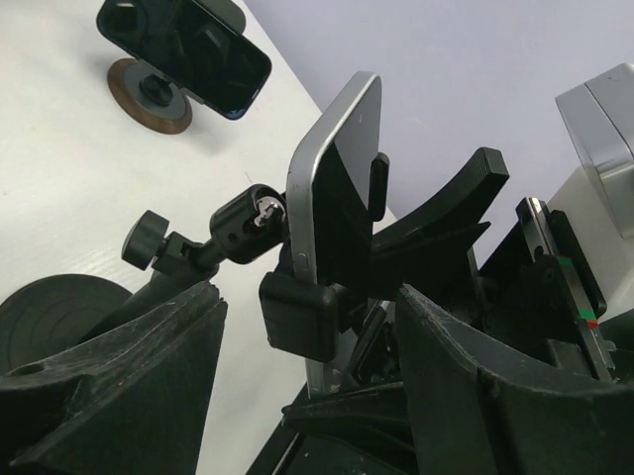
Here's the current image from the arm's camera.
Before grasping the phone stand at [150, 98], does the gripper need to go left? Reply YES or NO. YES
Looking down from my wrist, is the black base plate at [51, 312] off to my left? Reply YES or NO. YES
By how much should the gripper move forward to bring its tips level with the phone stand at [150, 98] (centimeters)? Number only. 31.0
How far ahead, along the approach direction, is the black base plate at [51, 312] from the gripper fingers (centimeters)? Number only. 5.6
